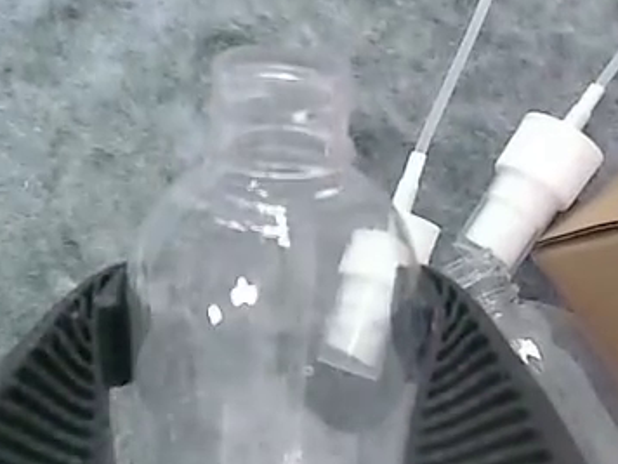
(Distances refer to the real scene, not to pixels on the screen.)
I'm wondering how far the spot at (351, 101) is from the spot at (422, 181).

0.03 m

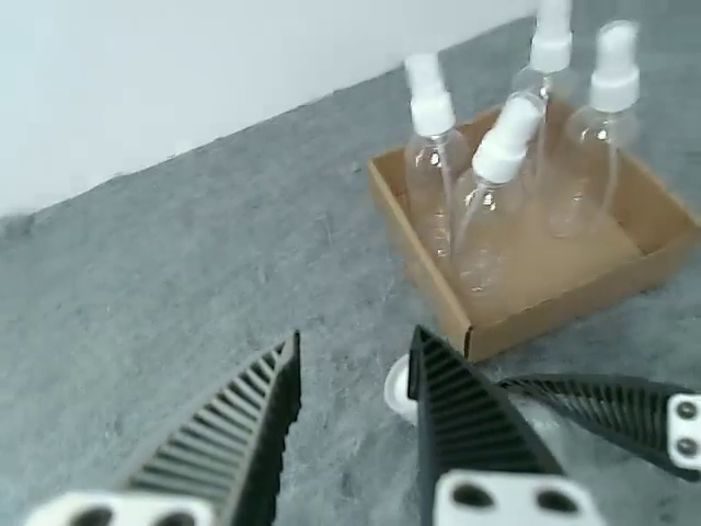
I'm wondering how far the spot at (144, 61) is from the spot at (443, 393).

0.40 m

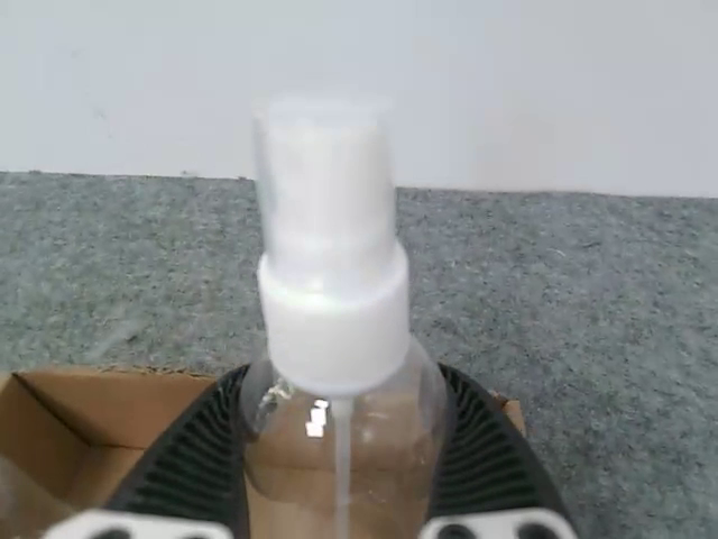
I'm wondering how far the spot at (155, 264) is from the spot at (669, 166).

0.44 m

